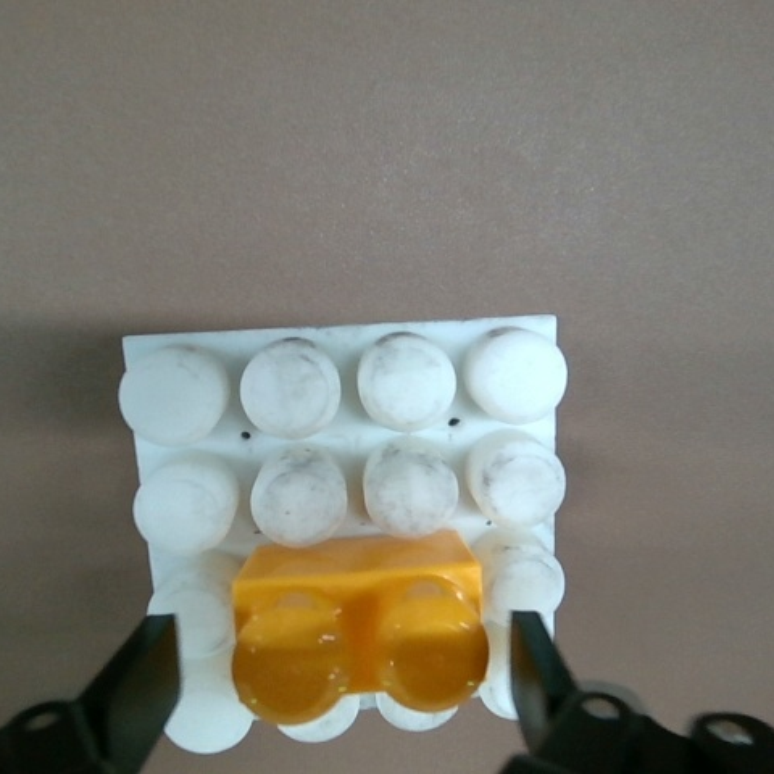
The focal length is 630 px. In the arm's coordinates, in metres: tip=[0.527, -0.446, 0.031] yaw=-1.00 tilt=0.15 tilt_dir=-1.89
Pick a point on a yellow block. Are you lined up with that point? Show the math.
Yellow block: pixel (357, 623)
Spot straight below the gripper: (346, 630)
Gap right in the image ≈ 0.002 m
Gap up in the image ≈ 0.008 m
Image right, in the arm's axes = (cos(yaw), sin(yaw)) = (cos(-1.00), sin(-1.00)) = (0.540, -0.841)
Image up, in the arm's axes = (-sin(yaw), cos(yaw)) = (0.841, 0.540)
Move = gap right × image right + gap up × image up = 0.002 × (0.540, -0.841) + 0.008 × (0.841, 0.540) = (0.008, 0.003) m
New position = tip + move = (0.527, -0.446) + (0.008, 0.003) = (0.535, -0.443) m
Length of the move = √(0.008² + 0.003²) = 0.009 m
Lined up (within 0.02 m)? 0.009 < 0.02, so yes
